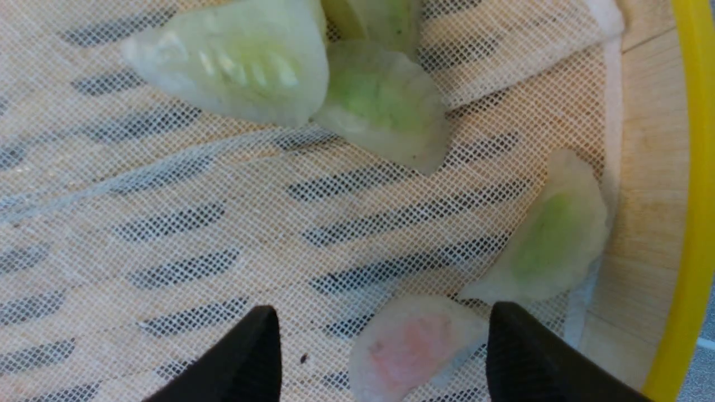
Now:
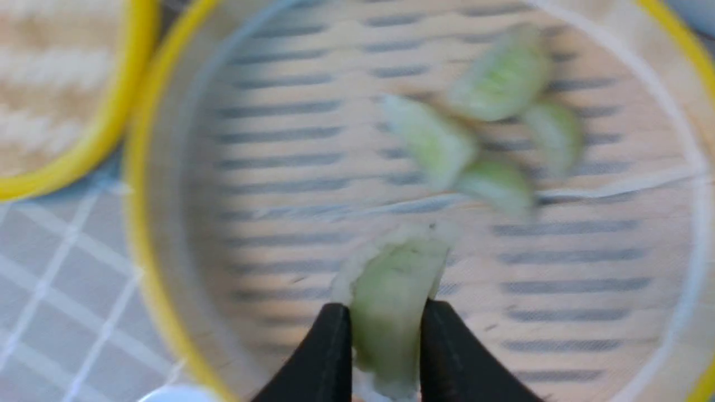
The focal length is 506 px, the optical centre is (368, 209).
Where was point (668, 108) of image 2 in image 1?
out of view
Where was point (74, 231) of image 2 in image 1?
out of view
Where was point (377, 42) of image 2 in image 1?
out of view
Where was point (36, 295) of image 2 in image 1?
out of view
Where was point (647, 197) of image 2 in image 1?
[530, 94]
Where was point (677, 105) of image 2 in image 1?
out of view
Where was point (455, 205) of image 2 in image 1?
[221, 162]
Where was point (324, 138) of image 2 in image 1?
out of view
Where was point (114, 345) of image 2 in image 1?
out of view
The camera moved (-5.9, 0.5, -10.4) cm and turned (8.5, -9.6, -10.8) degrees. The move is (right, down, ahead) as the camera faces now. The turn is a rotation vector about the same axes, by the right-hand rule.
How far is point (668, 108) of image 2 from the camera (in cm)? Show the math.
In image 1: out of view, so can't triangulate
Depth by eye ≈ 23.4 cm
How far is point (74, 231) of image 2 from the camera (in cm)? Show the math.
In image 1: out of view, so can't triangulate
Depth by eye ≈ 30.6 cm
